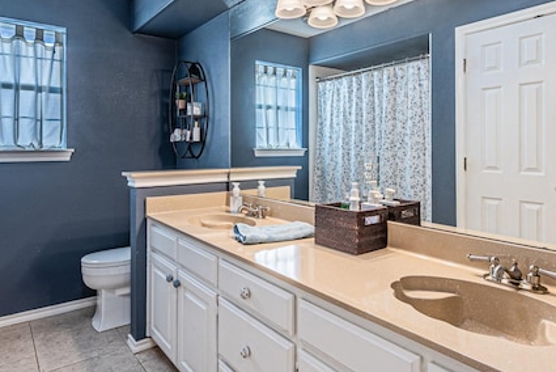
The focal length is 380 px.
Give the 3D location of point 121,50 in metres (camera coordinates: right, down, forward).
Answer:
(-1.25, -1.08, 2.97)

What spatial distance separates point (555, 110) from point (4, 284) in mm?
3237

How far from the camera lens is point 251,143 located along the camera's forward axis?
239 cm

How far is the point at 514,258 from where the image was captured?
3.85 feet

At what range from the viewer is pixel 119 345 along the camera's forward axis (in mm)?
2451

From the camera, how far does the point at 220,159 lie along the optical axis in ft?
8.68

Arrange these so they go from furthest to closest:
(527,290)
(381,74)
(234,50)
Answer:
(234,50) → (381,74) → (527,290)

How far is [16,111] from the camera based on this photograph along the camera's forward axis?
102 inches

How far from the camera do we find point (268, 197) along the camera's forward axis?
2.25m

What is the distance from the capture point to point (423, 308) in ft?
3.72

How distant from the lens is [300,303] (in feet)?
3.86

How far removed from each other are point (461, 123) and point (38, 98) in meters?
2.72

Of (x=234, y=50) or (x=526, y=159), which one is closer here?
(x=526, y=159)

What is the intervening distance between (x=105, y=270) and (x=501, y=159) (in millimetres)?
2347

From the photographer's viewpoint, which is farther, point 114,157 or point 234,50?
point 114,157

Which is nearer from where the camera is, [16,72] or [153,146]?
[16,72]

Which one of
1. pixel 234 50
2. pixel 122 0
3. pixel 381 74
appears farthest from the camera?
pixel 122 0

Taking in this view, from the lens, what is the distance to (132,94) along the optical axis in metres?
3.05

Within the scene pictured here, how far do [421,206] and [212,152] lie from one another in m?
1.64

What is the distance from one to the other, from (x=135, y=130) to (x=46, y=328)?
4.93 ft

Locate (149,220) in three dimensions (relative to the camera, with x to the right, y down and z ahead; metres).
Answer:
(-0.75, 0.19, 2.27)

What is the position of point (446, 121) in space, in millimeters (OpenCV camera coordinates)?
(610, -238, 1363)

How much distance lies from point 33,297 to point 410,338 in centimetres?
282
